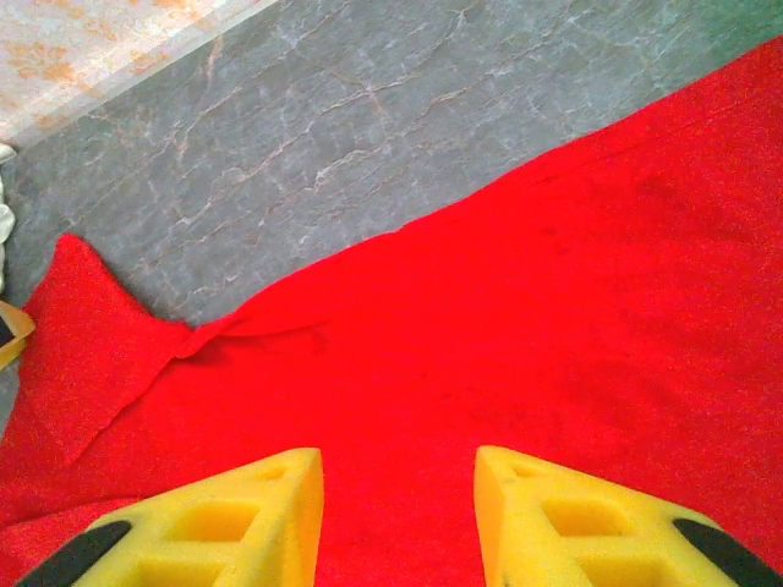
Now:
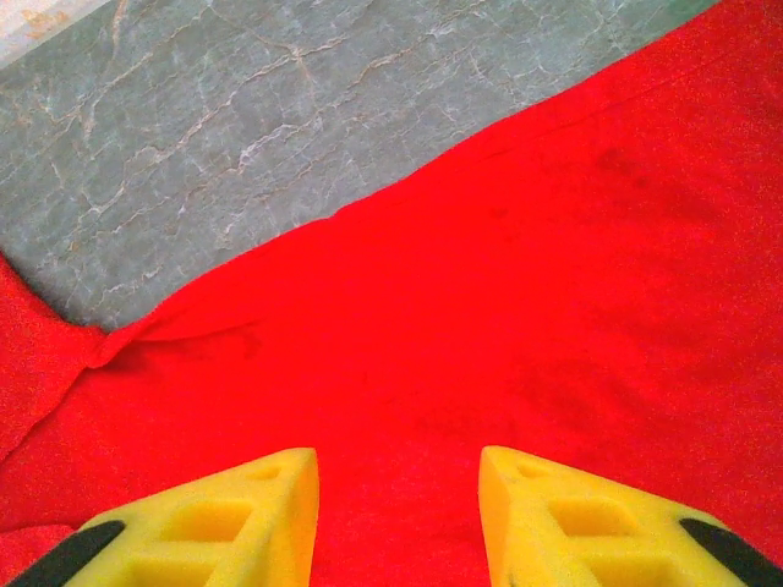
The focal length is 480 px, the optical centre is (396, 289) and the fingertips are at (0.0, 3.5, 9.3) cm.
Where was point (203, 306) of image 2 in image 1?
[280, 306]
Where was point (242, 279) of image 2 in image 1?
[316, 284]
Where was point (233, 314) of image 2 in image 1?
[305, 315]
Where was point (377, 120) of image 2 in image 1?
[440, 148]
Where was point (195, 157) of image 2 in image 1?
[275, 177]
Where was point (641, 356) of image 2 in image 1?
[678, 360]
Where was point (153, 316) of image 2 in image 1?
[234, 315]
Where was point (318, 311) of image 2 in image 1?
[382, 314]
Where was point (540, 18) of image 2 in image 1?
[589, 61]
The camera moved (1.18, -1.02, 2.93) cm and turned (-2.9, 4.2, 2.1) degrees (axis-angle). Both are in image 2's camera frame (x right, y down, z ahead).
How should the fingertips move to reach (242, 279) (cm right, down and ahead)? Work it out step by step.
Same point in image 1: (316, 284)
Lens distortion: small
With the camera's turn undone = (316, 284) rotated by (2.9, -4.2, -2.1) degrees = (279, 263)
Parallax in x = 279 - 242 = 37 px
Pixels from centre = 279 - 396 = -117 px
Depth = (focal length * move right - pixels from centre * move ahead) / parallax = (480 * 1.18 - (-117) * 2.93) / 37 = (566.4 - (-342.81)) / 37 = 909.21 / 37 = 24.6 cm
Right of the camera = (x - centre x) * depth / focal length = (242 - 396) * 24.6 / 480 = -7.9 cm
Down from the camera = (y - centre y) * depth / focal length = (279 - 289) * 24.6 / 480 = -0.5 cm
From the fingertips = (right, down, depth) - fingertips = (-7.9, -0.5, 24.6) - (0.0, 3.5, 9.3) = (-7.9, -4.0, 15.3) cm
Would closing now pinch that exact spot? no
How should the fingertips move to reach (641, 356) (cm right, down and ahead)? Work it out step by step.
Same point in image 1: (678, 360)
Lens distortion: small
With the camera's turn undone = (678, 360) rotated by (2.9, -4.2, -2.1) degrees = (633, 324)
Parallax in y = 324 - 356 = -32 px
Pixels from centre = 324 - 289 = 35 px
Depth = (focal length * move down - pixels from centre * move ahead) / parallax = (480 * (-1.02) - 35 * 2.93) / (-32) = (-489.6 - 102.55) / (-32) = -592.15 / (-32) = 18.5 cm
Right of the camera = (x - centre x) * depth / focal length = (641 - 396) * 18.5 / 480 = 9.4 cm
Down from the camera = (y - centre y) * depth / focal length = (356 - 289) * 18.5 / 480 = 2.6 cm
From the fingertips = (right, down, depth) - fingertips = (9.4, 2.6, 18.5) - (0.0, 3.5, 9.3) = (9.4, -0.9, 9.2) cm
Would closing now pinch that exact spot? no
